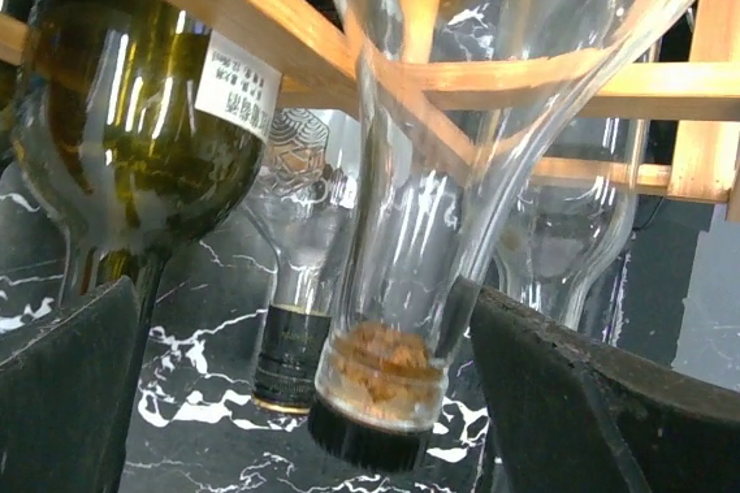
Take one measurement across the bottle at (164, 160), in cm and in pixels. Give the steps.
Physical span ≈ 6.5 cm
Edge pixels: (19, 112), (248, 188)
Apparent span = √((248 - 19)² + (188 - 112)²) = 241 px
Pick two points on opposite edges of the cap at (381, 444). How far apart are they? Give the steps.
Physical span ≈ 2.7 cm
Edge pixels: (308, 421), (422, 458)
Apparent span = √((422 - 308)² + (458 - 421)²) = 120 px
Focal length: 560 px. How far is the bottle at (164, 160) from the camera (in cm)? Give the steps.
Distance from the camera = focal length · physical span / apparent span = 560 · 6.5 / 241 = 15.1 cm
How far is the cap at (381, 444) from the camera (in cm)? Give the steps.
Distance from the camera = focal length · physical span / apparent span = 560 · 2.7 / 120 = 12.6 cm
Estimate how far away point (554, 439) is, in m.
0.097
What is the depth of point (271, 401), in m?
0.243
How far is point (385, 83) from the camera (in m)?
0.121
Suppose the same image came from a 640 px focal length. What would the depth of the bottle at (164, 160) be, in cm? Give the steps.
Distance from the camera = focal length · physical span / apparent span = 640 · 6.5 / 241 = 17.3 cm
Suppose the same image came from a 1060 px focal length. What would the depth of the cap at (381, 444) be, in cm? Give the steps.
Distance from the camera = focal length · physical span / apparent span = 1060 · 2.7 / 120 = 23.9 cm
